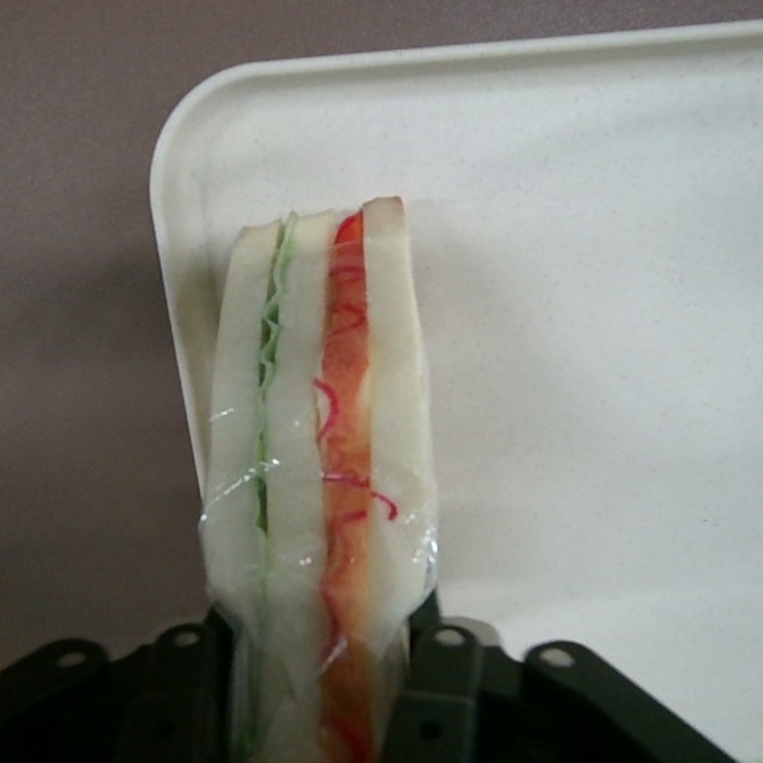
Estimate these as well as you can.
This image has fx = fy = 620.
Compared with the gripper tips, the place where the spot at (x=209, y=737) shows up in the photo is lower.
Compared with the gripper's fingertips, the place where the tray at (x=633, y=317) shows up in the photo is higher.
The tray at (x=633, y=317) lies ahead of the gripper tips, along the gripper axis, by 3 centimeters.
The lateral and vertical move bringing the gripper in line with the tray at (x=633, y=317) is 9 centimeters right and 7 centimeters up.
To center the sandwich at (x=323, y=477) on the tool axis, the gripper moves 0 centimeters left and 4 centimeters up.
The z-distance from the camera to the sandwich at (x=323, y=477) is 13 centimeters.
